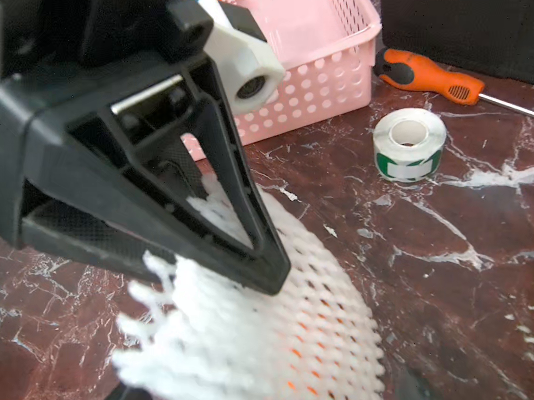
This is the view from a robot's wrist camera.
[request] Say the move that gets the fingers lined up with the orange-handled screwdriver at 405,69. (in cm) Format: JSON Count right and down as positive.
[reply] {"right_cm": 12.4, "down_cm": -6.0}
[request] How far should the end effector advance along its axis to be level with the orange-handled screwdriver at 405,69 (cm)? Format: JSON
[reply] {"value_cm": 25.7}
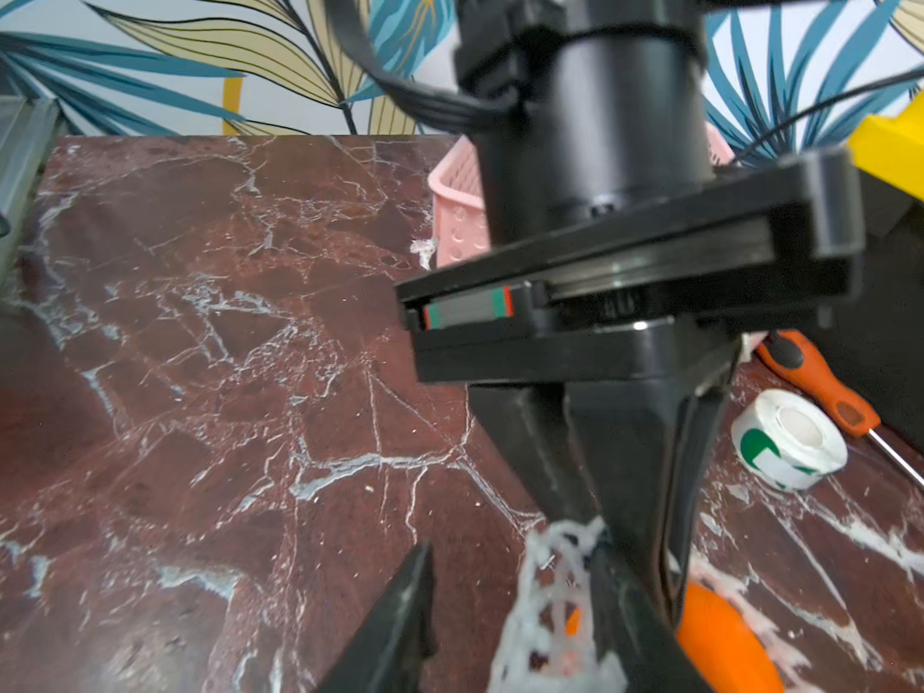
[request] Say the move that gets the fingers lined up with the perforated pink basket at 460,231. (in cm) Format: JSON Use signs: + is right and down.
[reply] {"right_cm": -3.6, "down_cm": -3.1}
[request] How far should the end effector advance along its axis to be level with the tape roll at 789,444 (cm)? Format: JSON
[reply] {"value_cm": 11.7}
